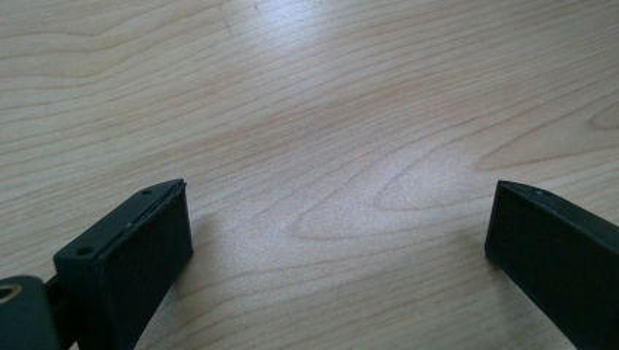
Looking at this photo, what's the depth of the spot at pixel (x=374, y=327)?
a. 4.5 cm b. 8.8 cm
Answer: b
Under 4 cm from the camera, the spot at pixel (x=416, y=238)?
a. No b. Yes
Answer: a
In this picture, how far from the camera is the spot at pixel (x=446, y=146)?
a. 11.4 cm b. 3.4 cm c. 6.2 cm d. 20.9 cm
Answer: a
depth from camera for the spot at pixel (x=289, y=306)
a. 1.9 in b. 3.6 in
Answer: b
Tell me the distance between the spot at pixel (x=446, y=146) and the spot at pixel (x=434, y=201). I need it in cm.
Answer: 2.3 cm
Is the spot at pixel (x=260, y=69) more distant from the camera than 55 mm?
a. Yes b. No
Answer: a
